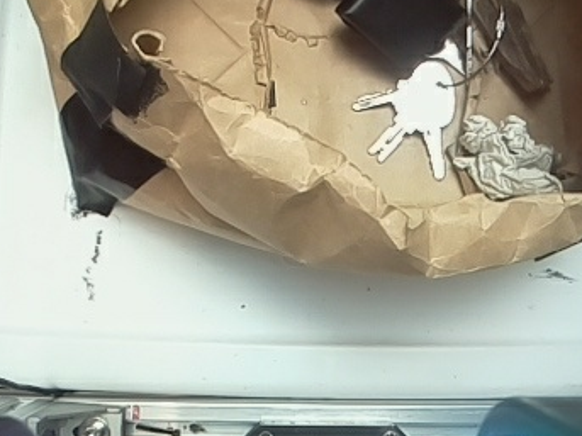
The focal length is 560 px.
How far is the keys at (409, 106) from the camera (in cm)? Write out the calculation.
Real size ≈ 5.0 cm
Opposite edges: (359, 98), (453, 113)
Apparent size = √((453 − 359)² + (113 − 98)²) = 95 px
Distance from the camera = focal length × real size / apparent size = 560 × 5.0 / 95 = 29.5 cm
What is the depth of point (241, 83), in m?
0.30
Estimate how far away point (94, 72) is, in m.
0.20
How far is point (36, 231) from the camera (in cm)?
29.3
